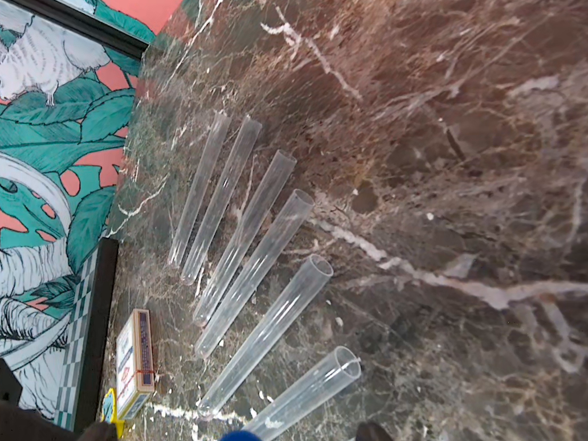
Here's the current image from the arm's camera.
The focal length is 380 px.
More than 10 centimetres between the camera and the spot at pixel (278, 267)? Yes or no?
Yes.

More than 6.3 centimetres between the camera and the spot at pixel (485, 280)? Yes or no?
Yes.

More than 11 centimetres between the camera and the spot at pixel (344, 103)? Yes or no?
Yes.

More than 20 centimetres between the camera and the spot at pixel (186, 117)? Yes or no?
Yes.

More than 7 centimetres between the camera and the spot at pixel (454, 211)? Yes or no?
Yes.

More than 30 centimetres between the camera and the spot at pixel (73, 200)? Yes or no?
Yes.

